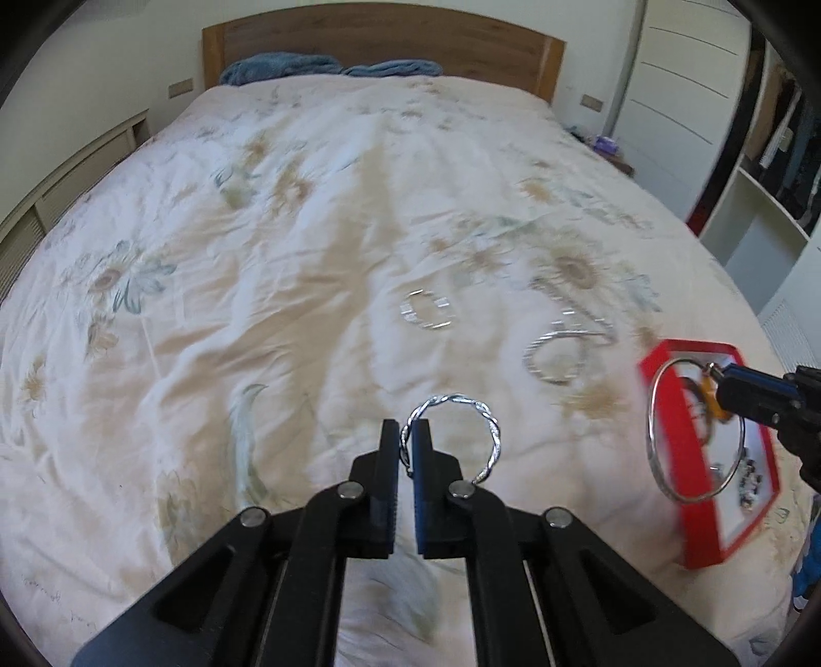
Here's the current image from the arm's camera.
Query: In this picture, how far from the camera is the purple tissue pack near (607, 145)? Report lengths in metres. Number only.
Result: 1.247
